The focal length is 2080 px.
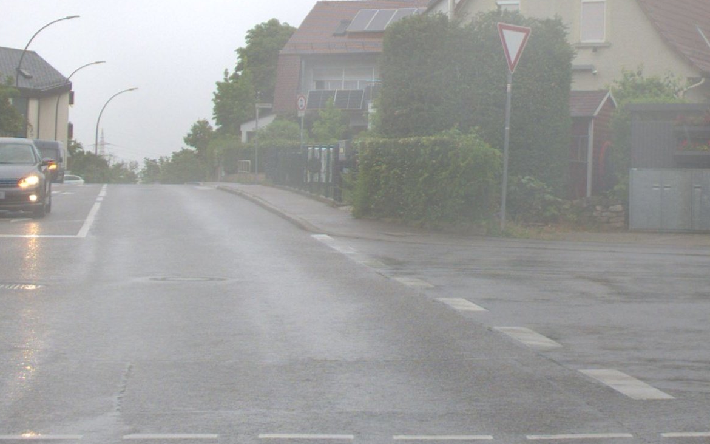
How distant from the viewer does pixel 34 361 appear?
46.7 ft

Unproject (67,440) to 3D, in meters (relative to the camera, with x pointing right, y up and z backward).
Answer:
(-1.45, -1.09, -10.58)

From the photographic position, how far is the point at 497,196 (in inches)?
1256

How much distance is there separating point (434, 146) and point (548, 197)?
508 cm

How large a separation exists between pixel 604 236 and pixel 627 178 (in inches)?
331

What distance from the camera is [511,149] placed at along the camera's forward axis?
31783 millimetres

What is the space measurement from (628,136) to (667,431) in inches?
1206

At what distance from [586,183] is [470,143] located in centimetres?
692

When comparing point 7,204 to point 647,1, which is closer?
point 7,204

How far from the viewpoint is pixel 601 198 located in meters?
37.5

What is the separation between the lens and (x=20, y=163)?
37.0 metres

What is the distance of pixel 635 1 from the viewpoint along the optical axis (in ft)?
199

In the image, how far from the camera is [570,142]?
37.4 meters

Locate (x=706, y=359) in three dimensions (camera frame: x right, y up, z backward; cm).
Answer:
(250, -97, -1477)

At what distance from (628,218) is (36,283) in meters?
18.2

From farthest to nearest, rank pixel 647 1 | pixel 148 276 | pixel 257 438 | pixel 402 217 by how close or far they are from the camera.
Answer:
1. pixel 647 1
2. pixel 402 217
3. pixel 148 276
4. pixel 257 438

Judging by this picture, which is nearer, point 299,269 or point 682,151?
point 299,269

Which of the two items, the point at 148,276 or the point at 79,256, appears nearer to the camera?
the point at 148,276

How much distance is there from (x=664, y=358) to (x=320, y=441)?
4.56 m

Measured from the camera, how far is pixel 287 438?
10608mm

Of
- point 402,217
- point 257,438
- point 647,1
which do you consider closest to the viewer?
point 257,438

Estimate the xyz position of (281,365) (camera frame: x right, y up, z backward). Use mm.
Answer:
(-494, -960, -14099)

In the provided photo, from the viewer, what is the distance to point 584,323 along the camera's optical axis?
56.7ft
